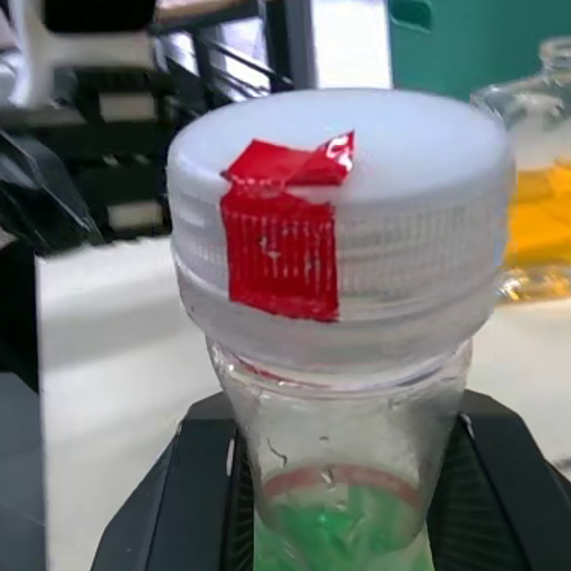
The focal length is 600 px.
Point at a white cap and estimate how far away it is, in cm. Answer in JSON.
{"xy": [419, 204], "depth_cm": 5.5}
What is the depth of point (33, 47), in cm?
19.2
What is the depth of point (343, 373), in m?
0.063
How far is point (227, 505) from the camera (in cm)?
6.4
